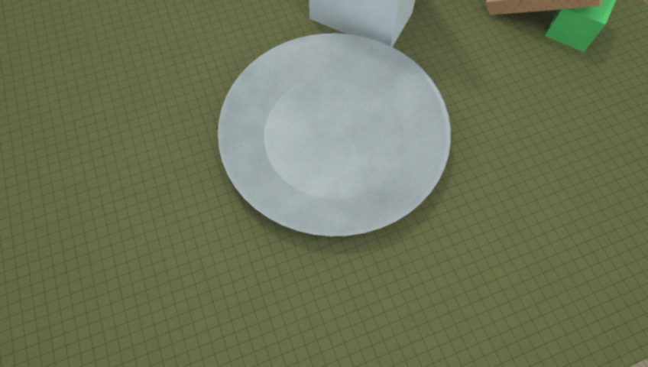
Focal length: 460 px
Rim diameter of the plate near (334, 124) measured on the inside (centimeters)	23
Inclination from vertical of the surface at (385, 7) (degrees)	0
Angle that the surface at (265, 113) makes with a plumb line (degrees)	71
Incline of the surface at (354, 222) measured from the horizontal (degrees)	24
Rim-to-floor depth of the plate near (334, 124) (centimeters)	2
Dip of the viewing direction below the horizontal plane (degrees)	67
